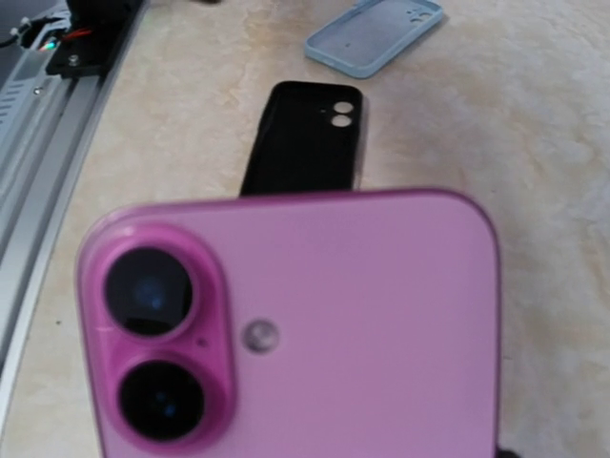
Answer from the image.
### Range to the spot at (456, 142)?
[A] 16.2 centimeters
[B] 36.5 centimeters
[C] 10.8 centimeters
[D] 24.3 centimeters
[B]

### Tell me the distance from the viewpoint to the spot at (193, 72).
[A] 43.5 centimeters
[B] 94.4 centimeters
[A]

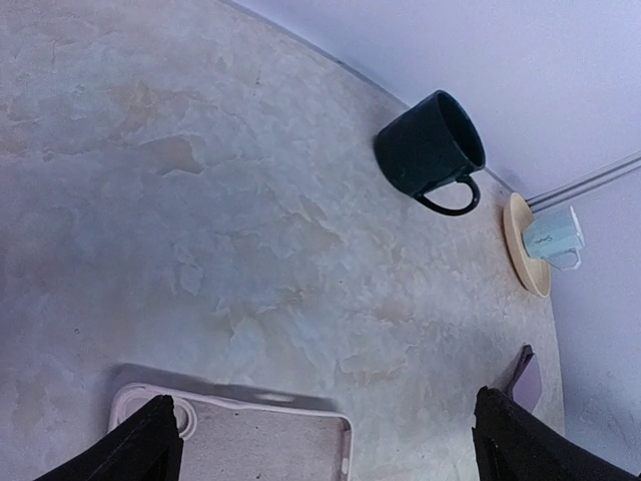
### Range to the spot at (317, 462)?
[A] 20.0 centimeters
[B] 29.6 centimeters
[A]

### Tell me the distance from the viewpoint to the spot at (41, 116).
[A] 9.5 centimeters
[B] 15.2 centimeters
[B]

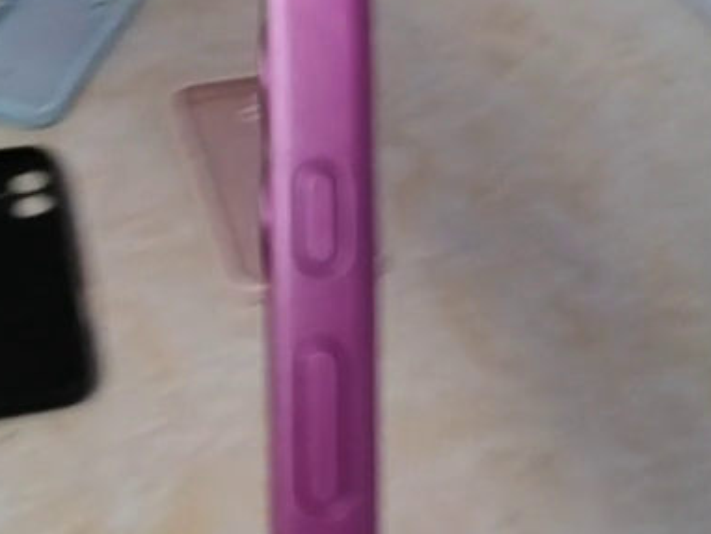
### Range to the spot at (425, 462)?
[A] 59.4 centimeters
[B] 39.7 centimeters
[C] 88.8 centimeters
[B]

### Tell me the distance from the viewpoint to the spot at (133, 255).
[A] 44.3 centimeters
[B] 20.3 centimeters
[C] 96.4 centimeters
[A]

